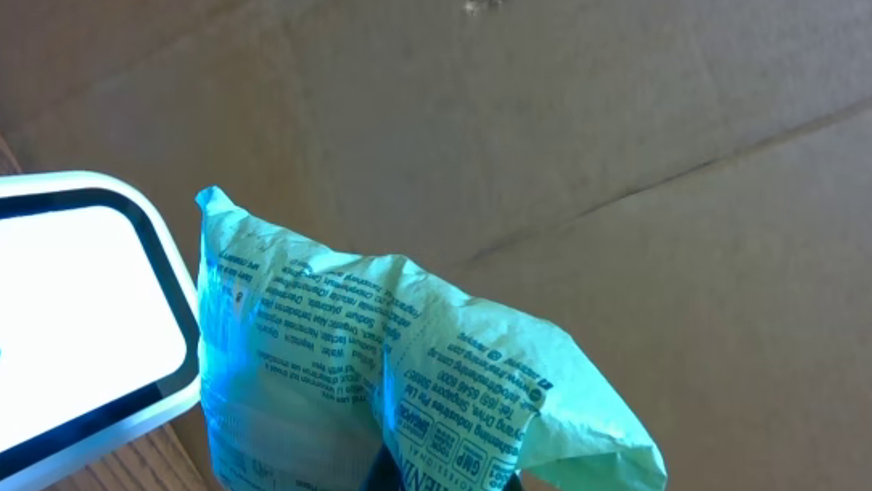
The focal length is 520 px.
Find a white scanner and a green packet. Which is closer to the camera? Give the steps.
White scanner: pixel (44, 314), depth ≈ 15.2 cm
Green packet: pixel (415, 377), depth ≈ 8.1 cm
Comparison: 8.1 < 15.2
Closer: green packet
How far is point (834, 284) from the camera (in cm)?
22.2
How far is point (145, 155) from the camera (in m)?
0.26
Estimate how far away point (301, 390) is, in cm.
9.3
